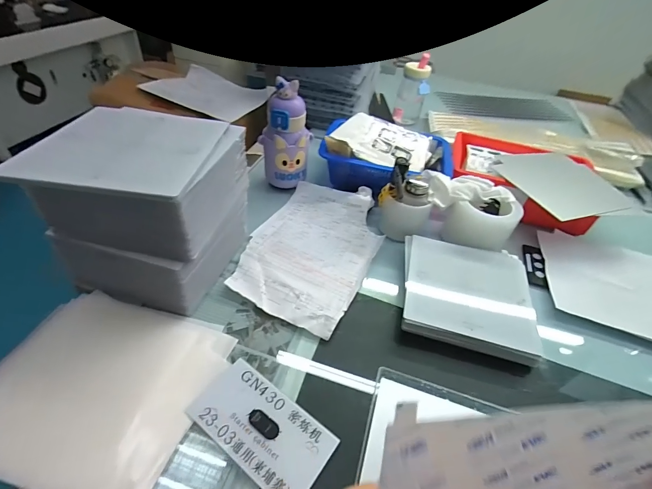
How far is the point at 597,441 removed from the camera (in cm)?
16.6

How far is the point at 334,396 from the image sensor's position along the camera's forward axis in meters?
0.392

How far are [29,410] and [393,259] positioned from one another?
49.4 cm

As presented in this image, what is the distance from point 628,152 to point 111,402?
1106mm

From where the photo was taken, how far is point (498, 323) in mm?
437

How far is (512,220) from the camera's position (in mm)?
553

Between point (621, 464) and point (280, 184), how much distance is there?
23.49 inches

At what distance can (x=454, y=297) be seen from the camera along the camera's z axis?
0.469 metres

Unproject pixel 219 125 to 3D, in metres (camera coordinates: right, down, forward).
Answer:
(-0.146, -0.164, 0.453)

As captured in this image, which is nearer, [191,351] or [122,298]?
[191,351]

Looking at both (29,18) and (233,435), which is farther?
(29,18)

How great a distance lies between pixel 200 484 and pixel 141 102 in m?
0.871

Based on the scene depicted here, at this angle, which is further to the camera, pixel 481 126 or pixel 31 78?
pixel 31 78

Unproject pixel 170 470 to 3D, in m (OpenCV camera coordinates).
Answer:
(-0.150, 0.217, 0.318)

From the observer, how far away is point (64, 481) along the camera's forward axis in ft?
0.984

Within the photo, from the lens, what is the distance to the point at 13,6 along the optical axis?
183.4 centimetres

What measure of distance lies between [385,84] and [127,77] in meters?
0.815

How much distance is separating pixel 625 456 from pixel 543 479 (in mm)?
47

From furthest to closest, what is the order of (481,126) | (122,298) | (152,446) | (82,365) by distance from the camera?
1. (481,126)
2. (122,298)
3. (82,365)
4. (152,446)

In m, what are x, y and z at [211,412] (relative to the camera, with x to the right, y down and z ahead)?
(-0.124, 0.182, 0.358)

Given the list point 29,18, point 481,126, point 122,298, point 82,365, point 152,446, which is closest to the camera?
point 152,446

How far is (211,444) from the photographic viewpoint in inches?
13.27

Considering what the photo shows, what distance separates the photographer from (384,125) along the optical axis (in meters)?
0.730
